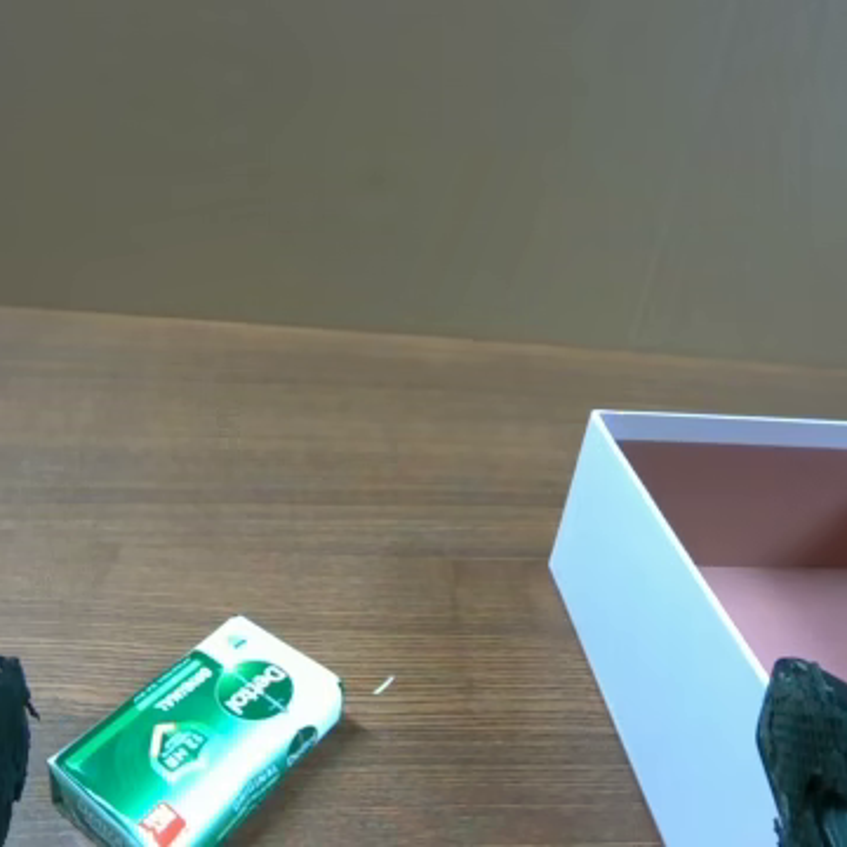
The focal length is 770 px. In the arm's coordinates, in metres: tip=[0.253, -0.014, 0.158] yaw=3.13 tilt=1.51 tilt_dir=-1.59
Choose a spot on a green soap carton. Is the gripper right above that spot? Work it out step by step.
Green soap carton: at (175, 765)
Spot straight below the gripper: below the picture
Offset right in the picture ≈ -0.054 m
Offset up in the picture ≈ 0.091 m
Picture right, in the arm's axes = (cos(yaw), sin(yaw)) = (cos(3.13), sin(3.13)) = (-1.000, 0.012)
Picture up, in the arm's axes = (-sin(yaw), cos(yaw)) = (-0.012, -1.000)
Move = offset right · picture right + offset up · picture up = -0.054 · (-1.000, 0.012) + 0.091 · (-0.012, -1.000) = (0.053, -0.092) m
Target = tip + move = (0.253, -0.014) + (0.053, -0.092) = (0.306, -0.106) m
Distance to move = √(0.053² + (-0.092)²) = 0.106 m
Lined up (within 0.02 m)? 0.106 ≥ 0.02, so no
